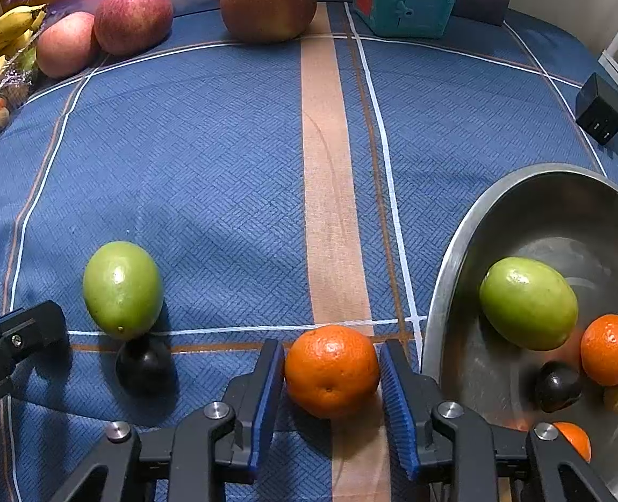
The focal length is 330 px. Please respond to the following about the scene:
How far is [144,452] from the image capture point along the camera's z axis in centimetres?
6.3

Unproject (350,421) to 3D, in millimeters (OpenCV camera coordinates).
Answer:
(17, 72, 125)

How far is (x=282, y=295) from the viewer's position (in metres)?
0.146

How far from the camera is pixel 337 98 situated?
19.3cm

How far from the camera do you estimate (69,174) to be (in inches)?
7.00

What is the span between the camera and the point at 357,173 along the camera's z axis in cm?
16.9

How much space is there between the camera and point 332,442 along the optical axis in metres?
0.121

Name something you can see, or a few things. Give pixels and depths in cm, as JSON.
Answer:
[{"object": "steel bowl", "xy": [533, 196], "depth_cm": 14.4}, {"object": "orange", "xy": [331, 370], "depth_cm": 10.8}]

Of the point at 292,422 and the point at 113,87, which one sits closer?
the point at 292,422

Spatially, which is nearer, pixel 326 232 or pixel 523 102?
pixel 326 232

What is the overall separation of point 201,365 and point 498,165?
0.659 feet

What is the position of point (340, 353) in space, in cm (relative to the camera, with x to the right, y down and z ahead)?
(1.1, 3.5, 11.0)

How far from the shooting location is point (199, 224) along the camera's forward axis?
15.7 centimetres

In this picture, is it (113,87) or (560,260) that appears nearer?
(560,260)

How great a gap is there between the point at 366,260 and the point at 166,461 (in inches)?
4.65

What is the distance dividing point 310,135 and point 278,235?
0.211 feet

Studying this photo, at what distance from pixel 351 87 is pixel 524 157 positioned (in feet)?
0.416

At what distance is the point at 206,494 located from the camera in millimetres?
49
